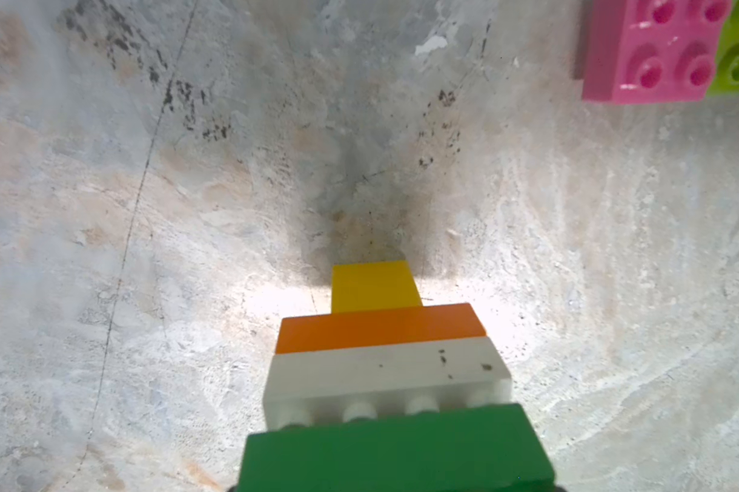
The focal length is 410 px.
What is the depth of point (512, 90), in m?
0.152
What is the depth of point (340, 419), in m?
0.099
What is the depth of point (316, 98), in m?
0.145
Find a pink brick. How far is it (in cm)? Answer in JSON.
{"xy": [657, 22], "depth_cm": 11.9}
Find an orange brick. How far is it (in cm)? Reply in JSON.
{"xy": [330, 331], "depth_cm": 12.5}
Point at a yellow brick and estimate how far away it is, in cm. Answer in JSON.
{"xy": [370, 286], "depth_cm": 15.5}
